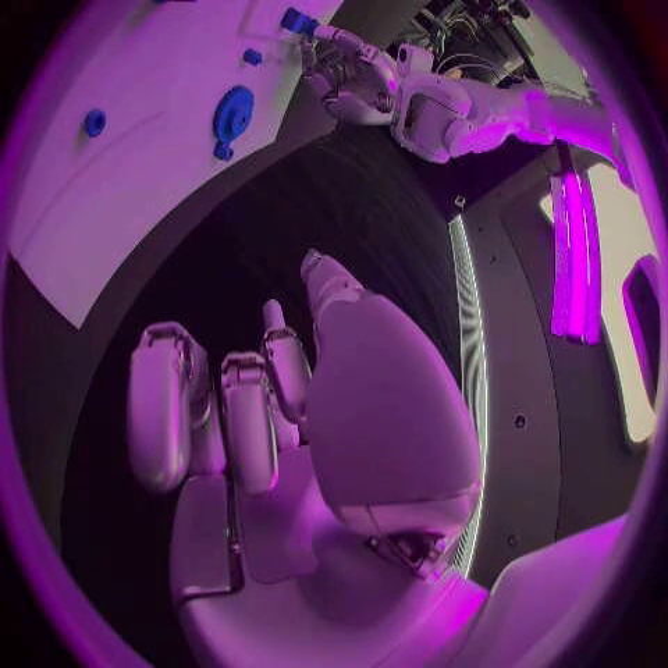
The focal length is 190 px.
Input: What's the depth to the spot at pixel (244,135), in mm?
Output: 198
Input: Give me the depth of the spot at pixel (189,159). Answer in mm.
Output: 140
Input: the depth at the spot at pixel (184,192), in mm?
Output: 166
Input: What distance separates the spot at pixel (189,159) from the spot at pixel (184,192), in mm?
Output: 39
